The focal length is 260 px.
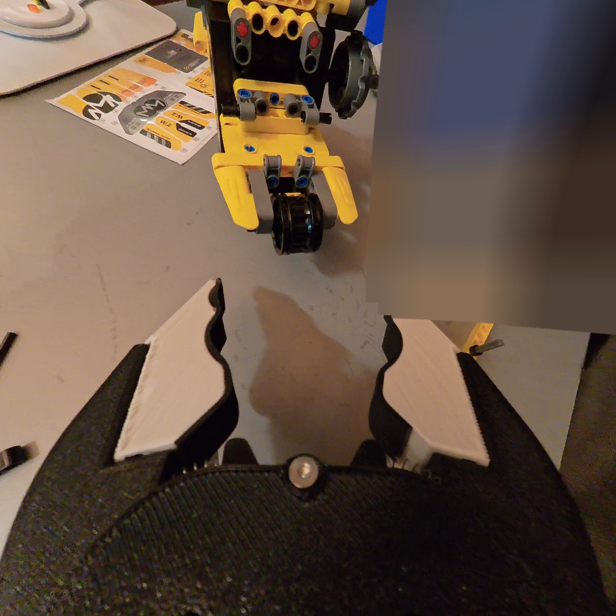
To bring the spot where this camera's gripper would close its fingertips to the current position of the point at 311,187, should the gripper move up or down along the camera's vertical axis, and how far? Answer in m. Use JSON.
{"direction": "up", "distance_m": 0.050}

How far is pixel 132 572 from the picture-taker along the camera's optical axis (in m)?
0.040

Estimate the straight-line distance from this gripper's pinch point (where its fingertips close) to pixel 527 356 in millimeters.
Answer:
180

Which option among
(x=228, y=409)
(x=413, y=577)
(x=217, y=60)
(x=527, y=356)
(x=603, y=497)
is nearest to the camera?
(x=413, y=577)

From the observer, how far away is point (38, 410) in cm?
13.3

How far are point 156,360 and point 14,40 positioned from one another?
37.9 cm

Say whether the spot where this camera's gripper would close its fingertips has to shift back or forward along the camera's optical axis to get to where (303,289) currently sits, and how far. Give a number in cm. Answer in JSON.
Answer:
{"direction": "forward", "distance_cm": 3.6}

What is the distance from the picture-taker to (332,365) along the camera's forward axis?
0.169 m

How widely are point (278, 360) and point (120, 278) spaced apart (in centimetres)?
11.6

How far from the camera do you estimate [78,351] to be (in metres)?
0.147

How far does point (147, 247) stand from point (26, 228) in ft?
0.250

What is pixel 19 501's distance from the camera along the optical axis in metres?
0.118

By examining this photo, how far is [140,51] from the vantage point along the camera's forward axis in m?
0.272

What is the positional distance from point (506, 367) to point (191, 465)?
0.704ft

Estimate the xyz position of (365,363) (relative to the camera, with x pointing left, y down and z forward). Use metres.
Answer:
(-0.039, 0.037, 0.173)

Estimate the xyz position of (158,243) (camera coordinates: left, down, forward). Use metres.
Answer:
(0.107, -0.046, 0.184)

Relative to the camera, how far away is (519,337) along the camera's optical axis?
202 millimetres

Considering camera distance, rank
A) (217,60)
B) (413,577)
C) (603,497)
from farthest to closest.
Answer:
1. (603,497)
2. (217,60)
3. (413,577)

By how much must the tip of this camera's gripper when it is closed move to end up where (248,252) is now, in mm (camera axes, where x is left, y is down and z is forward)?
(45, -28, 41)

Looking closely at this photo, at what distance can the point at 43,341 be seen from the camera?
14.6cm

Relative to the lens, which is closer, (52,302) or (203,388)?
(203,388)

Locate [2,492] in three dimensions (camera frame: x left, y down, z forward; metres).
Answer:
(0.139, 0.084, 0.118)

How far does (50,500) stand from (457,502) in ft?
0.256

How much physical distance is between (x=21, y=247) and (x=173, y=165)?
0.119 meters

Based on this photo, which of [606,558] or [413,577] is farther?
[606,558]

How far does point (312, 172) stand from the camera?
0.440 feet

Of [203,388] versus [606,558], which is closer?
[203,388]
